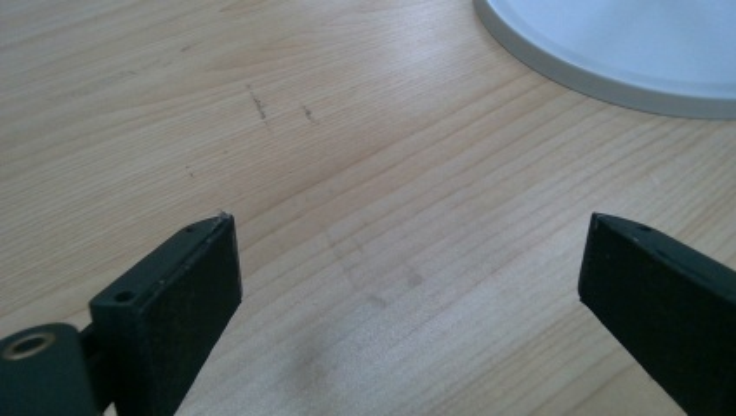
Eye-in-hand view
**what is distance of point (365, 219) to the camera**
15.9 cm.

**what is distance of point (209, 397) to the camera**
12.8 cm.

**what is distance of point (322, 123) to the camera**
18.8 cm.

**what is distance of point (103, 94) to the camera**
21.1 cm.

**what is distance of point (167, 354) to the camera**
6.5 cm.

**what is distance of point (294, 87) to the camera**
20.3 cm.

